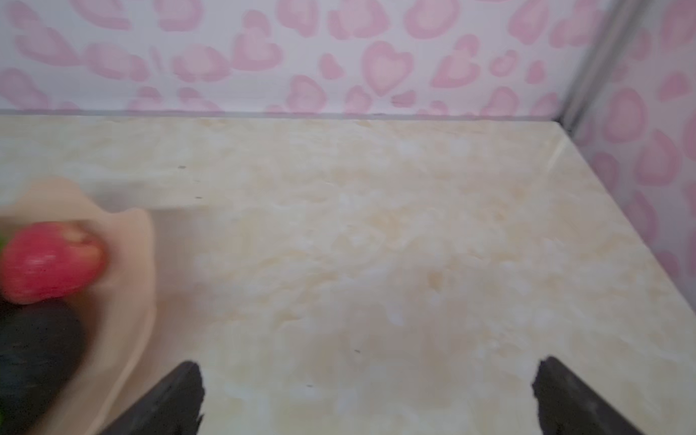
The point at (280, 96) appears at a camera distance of 19.2 inches.
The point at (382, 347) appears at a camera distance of 11.3 inches.
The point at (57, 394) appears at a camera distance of 10.2 inches.
